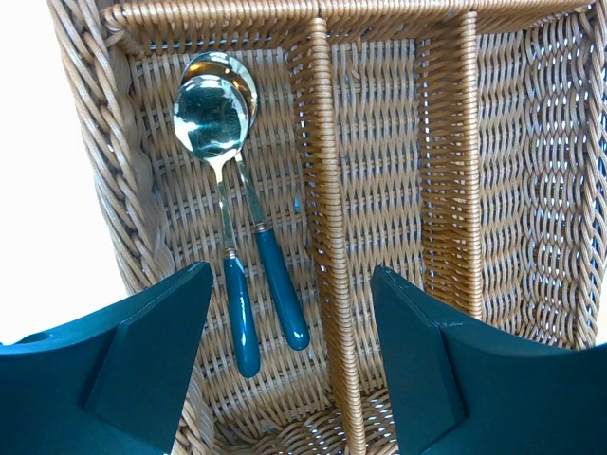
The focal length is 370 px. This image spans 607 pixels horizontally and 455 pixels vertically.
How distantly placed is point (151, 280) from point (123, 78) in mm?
94

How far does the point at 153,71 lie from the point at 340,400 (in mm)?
224

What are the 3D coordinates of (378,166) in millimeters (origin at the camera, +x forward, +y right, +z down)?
(246, 50, -43)

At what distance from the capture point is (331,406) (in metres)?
0.28

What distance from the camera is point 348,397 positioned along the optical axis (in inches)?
8.44

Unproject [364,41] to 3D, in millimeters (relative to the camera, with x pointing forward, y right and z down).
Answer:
(222, 37, -114)

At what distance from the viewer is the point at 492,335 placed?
0.259 feet

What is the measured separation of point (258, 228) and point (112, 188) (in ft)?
0.29

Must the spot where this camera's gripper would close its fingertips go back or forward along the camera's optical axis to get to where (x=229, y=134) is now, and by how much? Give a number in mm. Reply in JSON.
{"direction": "forward", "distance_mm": 46}

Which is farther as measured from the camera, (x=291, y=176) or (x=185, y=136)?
(x=291, y=176)

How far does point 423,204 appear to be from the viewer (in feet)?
0.86

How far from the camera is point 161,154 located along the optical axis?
0.675 feet

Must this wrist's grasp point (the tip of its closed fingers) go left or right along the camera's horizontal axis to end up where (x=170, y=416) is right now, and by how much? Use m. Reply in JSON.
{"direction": "left", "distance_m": 0.033}

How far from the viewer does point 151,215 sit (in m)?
0.18

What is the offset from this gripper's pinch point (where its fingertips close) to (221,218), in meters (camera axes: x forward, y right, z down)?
(0.071, -0.042, -0.024)

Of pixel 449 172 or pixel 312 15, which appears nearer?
pixel 312 15

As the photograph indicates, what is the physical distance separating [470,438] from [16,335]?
9.50 inches

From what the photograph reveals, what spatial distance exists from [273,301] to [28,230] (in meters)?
0.14

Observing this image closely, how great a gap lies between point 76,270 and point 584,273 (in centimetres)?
32.7

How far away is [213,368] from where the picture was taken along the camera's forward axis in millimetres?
240

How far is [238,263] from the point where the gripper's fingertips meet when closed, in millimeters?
82

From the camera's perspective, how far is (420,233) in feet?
0.87

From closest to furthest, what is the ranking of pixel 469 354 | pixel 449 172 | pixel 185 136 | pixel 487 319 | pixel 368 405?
pixel 469 354 → pixel 185 136 → pixel 449 172 → pixel 368 405 → pixel 487 319

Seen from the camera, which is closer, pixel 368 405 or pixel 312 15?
pixel 312 15

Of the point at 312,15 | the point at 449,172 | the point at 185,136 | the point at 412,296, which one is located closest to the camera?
the point at 412,296

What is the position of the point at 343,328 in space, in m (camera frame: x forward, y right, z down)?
(0.202, 0.022, 0.053)

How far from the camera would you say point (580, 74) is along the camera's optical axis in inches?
9.02
